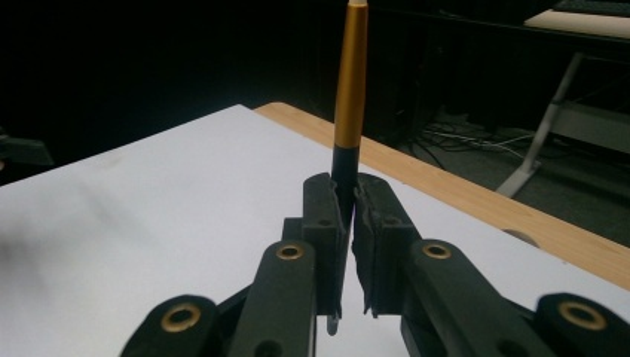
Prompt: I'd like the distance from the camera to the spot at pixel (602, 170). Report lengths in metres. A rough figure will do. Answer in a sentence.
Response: The camera sees the spot at pixel (602, 170) at a depth of 1.7 m.

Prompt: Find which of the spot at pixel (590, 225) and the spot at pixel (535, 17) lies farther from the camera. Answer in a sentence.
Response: Between the spot at pixel (590, 225) and the spot at pixel (535, 17), the one lying at greater depth is the spot at pixel (590, 225).

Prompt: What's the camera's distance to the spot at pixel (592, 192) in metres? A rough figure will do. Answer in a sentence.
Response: The spot at pixel (592, 192) appears at a camera distance of 1.6 m.

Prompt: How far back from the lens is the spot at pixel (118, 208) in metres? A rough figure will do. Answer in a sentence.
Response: The distance from the camera to the spot at pixel (118, 208) is 0.4 m.

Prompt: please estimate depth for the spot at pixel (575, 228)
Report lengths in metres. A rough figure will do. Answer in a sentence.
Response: The image puts the spot at pixel (575, 228) at a depth of 0.4 m.

